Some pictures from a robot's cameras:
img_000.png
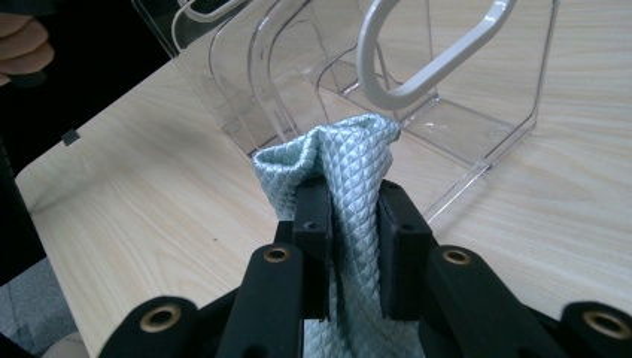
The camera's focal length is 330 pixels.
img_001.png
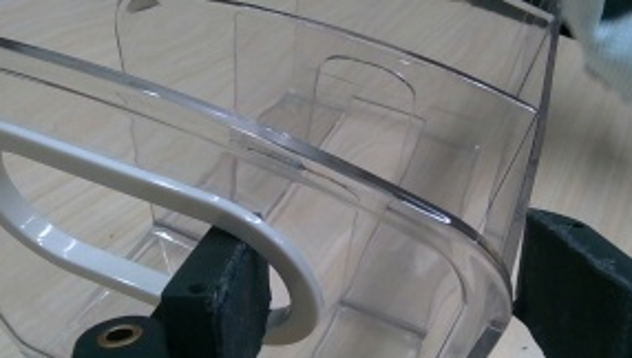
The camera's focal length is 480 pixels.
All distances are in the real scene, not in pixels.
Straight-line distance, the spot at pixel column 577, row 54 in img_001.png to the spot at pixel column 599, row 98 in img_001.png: 8cm.
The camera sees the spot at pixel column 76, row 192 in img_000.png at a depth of 36cm.
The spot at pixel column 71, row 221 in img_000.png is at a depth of 32cm.
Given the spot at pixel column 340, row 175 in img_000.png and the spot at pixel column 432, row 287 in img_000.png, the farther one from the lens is the spot at pixel column 340, row 175 in img_000.png.
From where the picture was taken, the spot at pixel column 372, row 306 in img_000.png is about 8cm away.
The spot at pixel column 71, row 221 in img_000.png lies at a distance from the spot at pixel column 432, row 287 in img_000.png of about 37cm.
